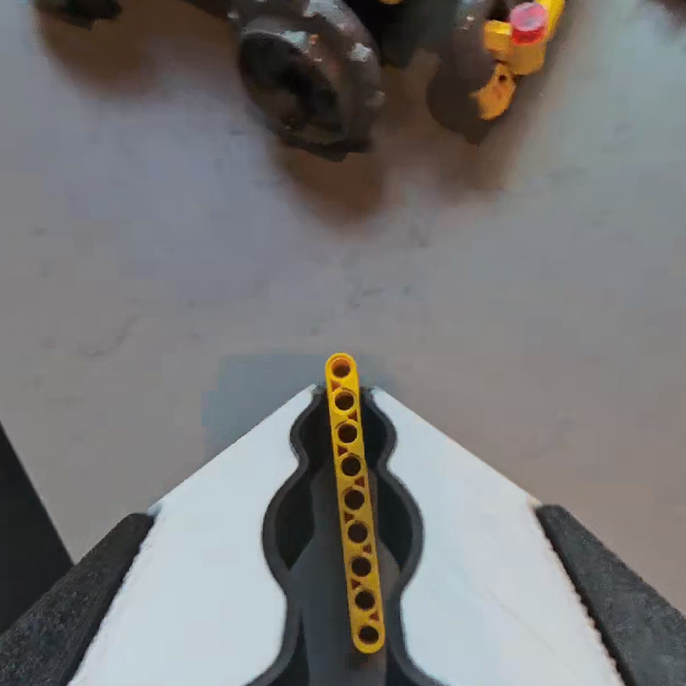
In camera coordinates, the spot at (276, 310) has a depth of 6 in.
The estimated depth of the spot at (471, 118) from the camera is 7 in.
Seen from the camera, the spot at (589, 483) lies at a depth of 6 in.
The spot at (396, 269) and the spot at (78, 612) are 5 in apart.
The spot at (396, 269) lies at roughly 6 in from the camera.
